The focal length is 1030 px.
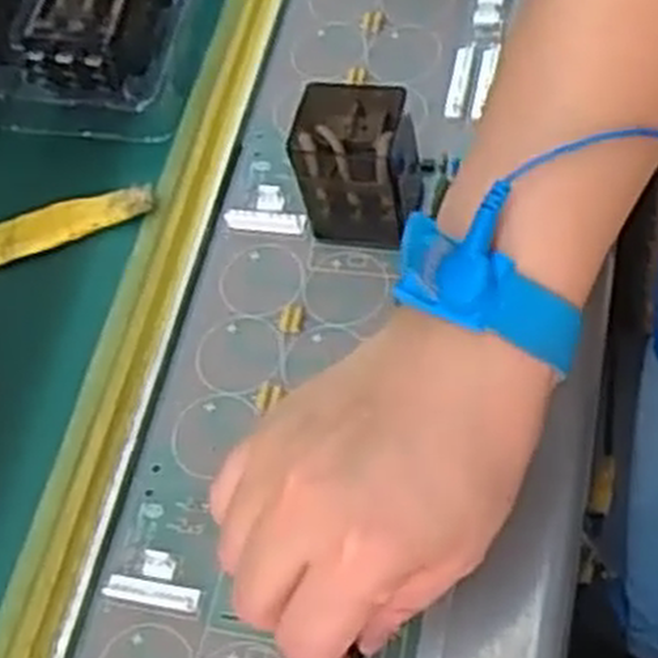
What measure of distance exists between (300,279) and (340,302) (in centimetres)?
2.4

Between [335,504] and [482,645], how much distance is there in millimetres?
95

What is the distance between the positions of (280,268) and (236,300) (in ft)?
0.08

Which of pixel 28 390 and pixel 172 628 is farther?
pixel 28 390

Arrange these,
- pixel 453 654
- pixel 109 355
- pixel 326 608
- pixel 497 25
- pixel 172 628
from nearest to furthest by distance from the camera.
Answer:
pixel 326 608, pixel 453 654, pixel 172 628, pixel 109 355, pixel 497 25

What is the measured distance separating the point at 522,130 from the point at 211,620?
0.20 metres

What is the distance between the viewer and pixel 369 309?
423mm

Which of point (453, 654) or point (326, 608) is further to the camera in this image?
point (453, 654)

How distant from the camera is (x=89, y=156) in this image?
0.48m

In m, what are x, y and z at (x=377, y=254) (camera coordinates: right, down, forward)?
(0.021, -0.031, 0.435)

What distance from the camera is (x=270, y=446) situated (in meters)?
0.31

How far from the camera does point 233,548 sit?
31.5cm

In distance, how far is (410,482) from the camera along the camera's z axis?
28.0 centimetres

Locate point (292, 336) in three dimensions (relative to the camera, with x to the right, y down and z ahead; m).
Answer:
(-0.015, 0.003, 0.425)

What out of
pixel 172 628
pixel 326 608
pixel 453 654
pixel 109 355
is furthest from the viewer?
pixel 109 355

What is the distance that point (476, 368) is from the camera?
29.5 cm

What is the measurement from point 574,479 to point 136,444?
17.5 cm

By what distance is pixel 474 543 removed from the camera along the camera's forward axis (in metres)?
0.30

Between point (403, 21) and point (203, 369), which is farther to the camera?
point (403, 21)

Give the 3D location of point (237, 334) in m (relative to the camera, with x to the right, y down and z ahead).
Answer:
(-0.038, 0.002, 0.431)

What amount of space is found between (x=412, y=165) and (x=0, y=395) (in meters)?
0.20

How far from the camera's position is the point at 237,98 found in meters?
0.48

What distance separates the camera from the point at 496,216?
0.960ft
